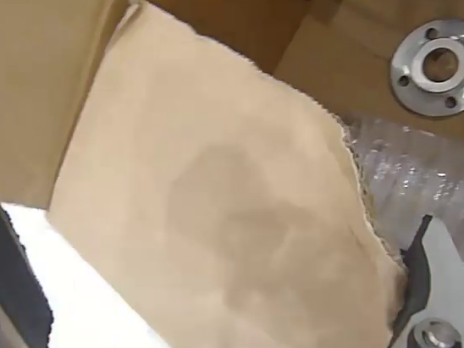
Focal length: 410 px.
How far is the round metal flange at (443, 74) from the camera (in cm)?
24.3
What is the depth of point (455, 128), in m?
0.241
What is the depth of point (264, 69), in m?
0.285
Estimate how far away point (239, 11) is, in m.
0.224
